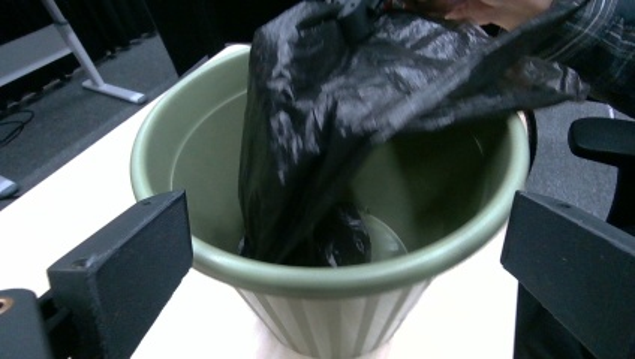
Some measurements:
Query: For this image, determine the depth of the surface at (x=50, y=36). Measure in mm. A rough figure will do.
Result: 1704
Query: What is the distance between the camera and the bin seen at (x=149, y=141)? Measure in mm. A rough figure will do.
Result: 187
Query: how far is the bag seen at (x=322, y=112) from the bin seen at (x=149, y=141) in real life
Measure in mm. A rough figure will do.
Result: 103
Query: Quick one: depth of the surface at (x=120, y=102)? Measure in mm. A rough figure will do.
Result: 1829
